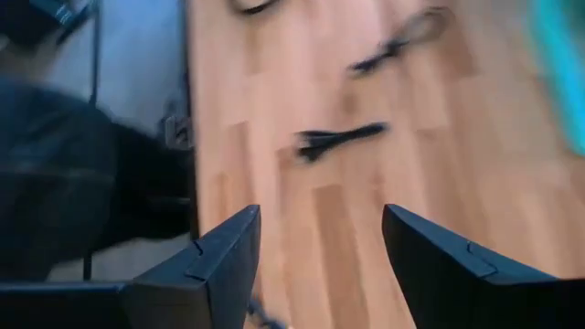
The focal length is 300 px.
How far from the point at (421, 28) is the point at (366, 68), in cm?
Approximately 8.3 centimetres.
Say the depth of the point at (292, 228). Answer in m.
It's roughly 0.396 metres from the lens.
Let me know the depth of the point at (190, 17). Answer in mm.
543 millimetres or so.
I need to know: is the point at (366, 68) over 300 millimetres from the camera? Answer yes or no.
Yes.
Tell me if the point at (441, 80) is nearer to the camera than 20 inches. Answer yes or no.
Yes.
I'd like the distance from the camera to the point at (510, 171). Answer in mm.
Estimated at 309 millimetres.
